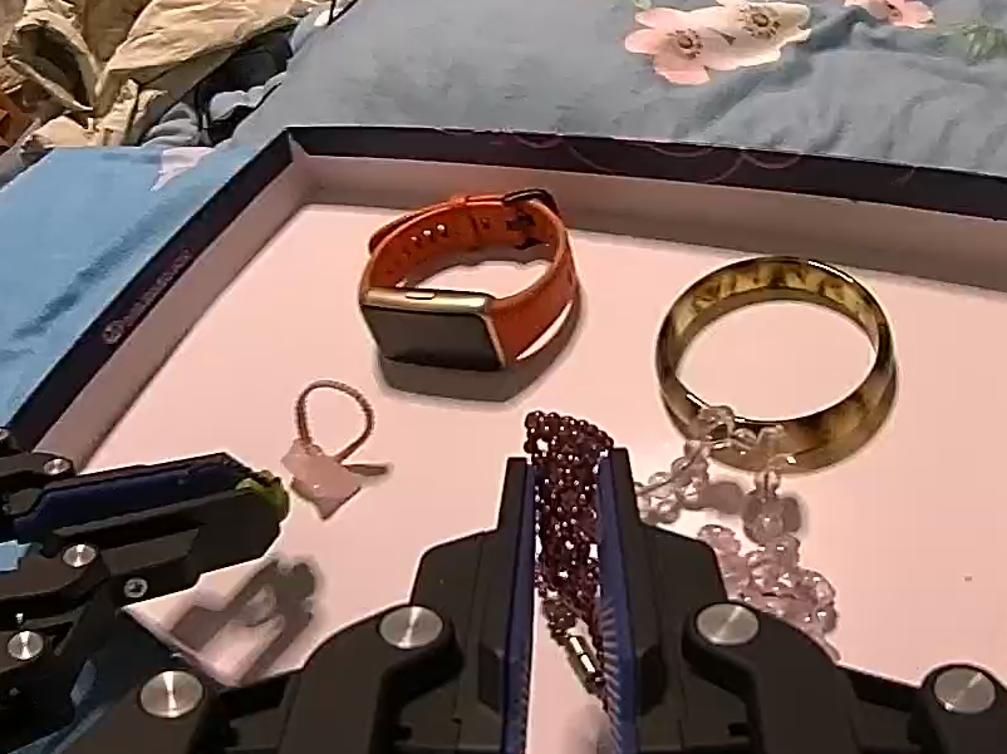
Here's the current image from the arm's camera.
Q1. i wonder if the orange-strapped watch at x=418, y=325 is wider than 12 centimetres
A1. no

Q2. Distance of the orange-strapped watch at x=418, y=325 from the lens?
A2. approx. 21.3 centimetres

